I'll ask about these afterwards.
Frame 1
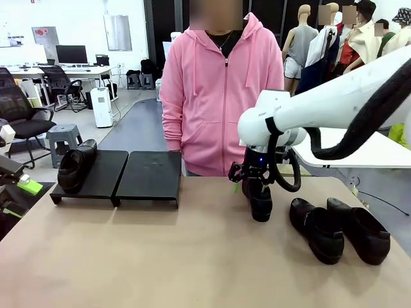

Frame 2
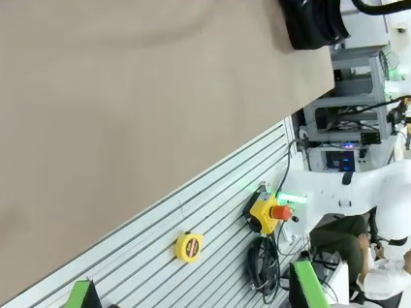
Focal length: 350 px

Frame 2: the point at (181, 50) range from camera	50.0 centimetres
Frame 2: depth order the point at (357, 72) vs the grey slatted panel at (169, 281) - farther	the point at (357, 72)
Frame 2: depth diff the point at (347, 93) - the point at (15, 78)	240.1 centimetres
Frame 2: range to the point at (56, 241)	34.8 centimetres
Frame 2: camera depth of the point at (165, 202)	66.9 centimetres
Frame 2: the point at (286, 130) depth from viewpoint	104.9 centimetres
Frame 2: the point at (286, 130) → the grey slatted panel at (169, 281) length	59.2 centimetres
